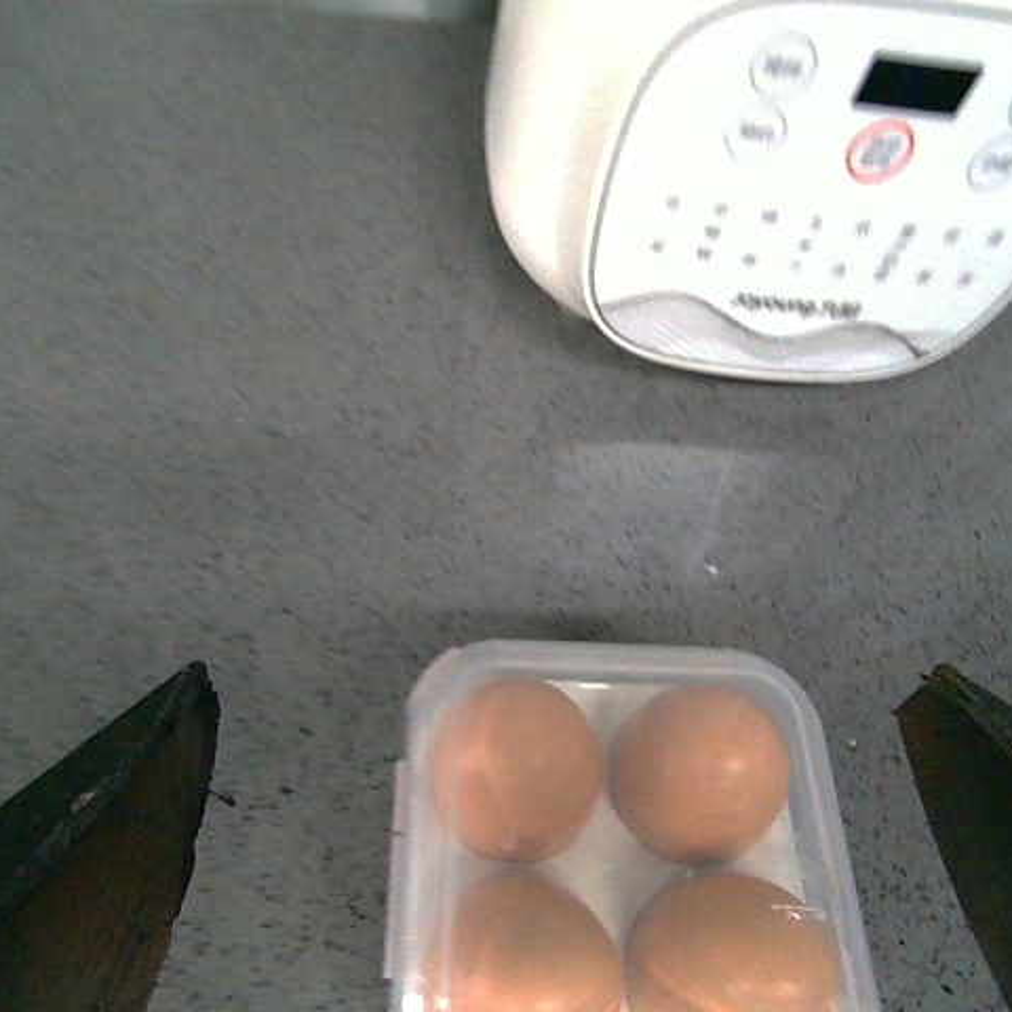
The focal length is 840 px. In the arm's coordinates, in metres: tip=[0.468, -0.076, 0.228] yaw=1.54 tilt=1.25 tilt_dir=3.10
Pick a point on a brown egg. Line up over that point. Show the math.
Brown egg: at (703, 757)
Where the gripper would land: (489, 924)
Gap right in the image ~ 0.049 m
Gap up in the image ~ 0.038 m
Image right, in the arm's axes = (cos(yaw), sin(yaw)) = (cos(1.54), sin(1.54)) = (0.031, 1.000)
Image up, in the arm's axes = (-sin(yaw), cos(yaw)) = (-1.000, 0.031)
Move = gap right * image right + gap up * image up = 0.049 * (0.031, 1.000) + 0.038 * (-1.000, 0.031) = (-0.036, 0.050) m
Target = tip + move = (0.468, -0.076) + (-0.036, 0.050) = (0.432, -0.026) m
Distance to move = sqrt((-0.036)**2 + 0.050**2) = 0.062 m
Lined up to begin with (within 0.02 m)? 0.062 >= 0.02, so no
